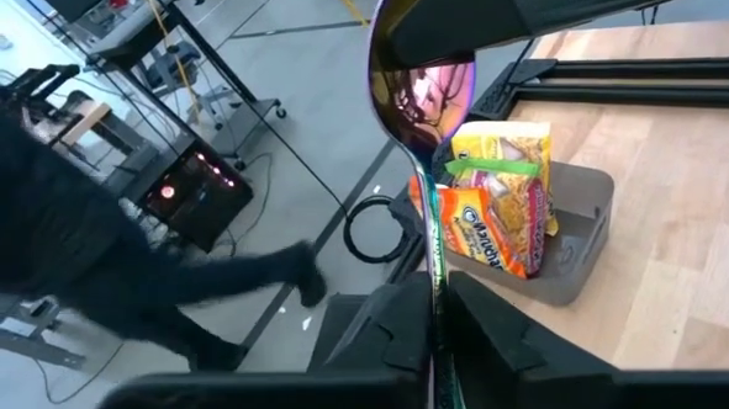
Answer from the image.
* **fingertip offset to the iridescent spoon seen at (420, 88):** left by 0.00 m, up by 0.05 m, forward by 0.03 m
